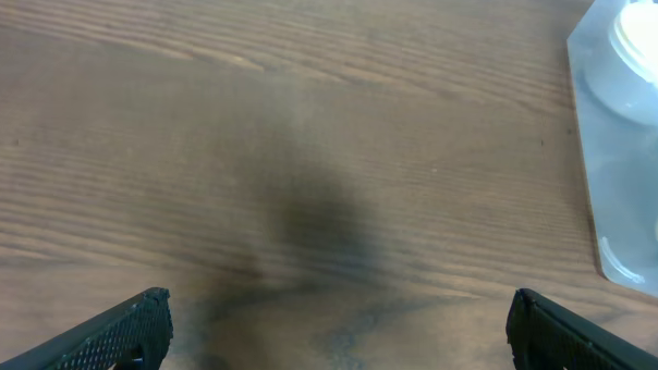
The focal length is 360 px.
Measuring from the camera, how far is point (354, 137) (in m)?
0.29

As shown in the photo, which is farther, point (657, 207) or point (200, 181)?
point (657, 207)

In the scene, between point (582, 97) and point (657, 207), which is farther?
point (582, 97)

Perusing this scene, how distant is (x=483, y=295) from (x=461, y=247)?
0.04m

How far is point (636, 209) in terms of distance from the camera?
290 mm

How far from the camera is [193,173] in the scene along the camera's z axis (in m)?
0.25

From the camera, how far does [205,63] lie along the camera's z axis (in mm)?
304

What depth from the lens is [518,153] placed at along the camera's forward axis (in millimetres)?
303

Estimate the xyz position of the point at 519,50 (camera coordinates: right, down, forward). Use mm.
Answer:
(206, -146, 375)

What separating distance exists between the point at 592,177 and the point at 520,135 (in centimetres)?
6.9

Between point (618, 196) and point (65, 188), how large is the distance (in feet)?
1.39

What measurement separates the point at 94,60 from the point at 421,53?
0.29 meters

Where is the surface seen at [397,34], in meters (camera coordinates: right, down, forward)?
(0.070, -0.154, 0.359)

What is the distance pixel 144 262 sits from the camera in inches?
8.59

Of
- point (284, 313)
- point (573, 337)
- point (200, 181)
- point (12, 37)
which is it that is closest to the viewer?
point (573, 337)

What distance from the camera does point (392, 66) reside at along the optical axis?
334mm

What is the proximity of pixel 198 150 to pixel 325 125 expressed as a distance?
0.326 feet

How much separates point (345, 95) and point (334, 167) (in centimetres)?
7.5

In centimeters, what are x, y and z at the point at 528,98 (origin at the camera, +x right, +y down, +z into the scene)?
(19.5, -8.5, 33.9)

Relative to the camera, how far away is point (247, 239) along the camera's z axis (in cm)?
23.4

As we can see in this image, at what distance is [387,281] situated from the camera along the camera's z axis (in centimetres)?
23.3

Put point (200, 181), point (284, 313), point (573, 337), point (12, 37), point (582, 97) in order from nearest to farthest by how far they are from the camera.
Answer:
point (573, 337) < point (284, 313) < point (200, 181) < point (12, 37) < point (582, 97)

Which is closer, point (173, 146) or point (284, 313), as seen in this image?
point (284, 313)
